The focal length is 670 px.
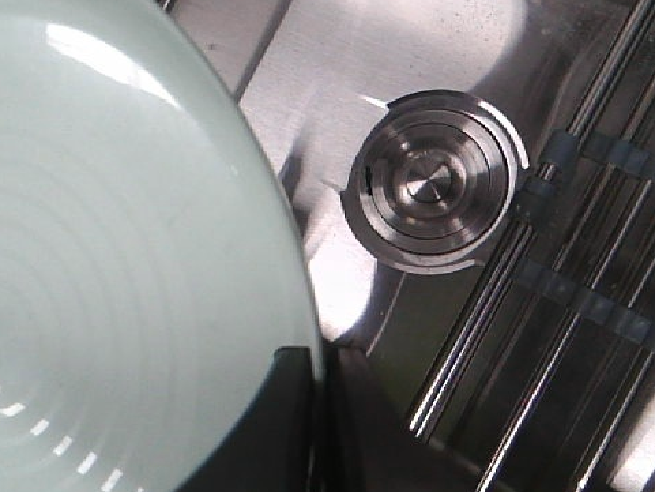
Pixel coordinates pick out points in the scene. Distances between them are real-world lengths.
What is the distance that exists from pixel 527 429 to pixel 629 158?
190 millimetres

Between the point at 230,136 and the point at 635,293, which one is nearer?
the point at 230,136

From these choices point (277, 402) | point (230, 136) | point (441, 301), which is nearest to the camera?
point (277, 402)

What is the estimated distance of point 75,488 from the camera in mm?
154

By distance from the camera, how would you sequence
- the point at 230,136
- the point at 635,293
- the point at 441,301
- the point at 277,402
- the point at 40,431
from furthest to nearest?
the point at 441,301
the point at 635,293
the point at 40,431
the point at 230,136
the point at 277,402

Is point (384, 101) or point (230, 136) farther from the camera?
point (384, 101)

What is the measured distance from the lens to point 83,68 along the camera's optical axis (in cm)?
14.3

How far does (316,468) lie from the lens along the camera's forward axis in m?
0.111

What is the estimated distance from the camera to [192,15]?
566 mm

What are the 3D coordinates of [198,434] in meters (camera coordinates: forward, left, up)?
(0.145, 0.028, -0.040)

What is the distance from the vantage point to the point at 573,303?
350 mm

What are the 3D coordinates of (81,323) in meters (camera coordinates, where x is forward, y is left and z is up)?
(0.151, 0.055, -0.017)

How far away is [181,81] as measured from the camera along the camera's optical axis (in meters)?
0.136

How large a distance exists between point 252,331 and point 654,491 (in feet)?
1.179

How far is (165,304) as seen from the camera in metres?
0.145

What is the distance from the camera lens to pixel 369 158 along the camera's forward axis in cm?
50.3

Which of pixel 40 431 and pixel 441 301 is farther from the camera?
pixel 441 301

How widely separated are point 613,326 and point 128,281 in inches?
10.96

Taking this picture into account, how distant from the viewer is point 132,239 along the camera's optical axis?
0.145 meters

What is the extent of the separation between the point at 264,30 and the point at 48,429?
0.444 m

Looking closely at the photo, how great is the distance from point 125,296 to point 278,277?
37mm

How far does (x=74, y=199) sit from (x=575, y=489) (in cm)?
36.9

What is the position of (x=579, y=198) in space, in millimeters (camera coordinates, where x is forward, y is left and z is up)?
(389, -145, 28)
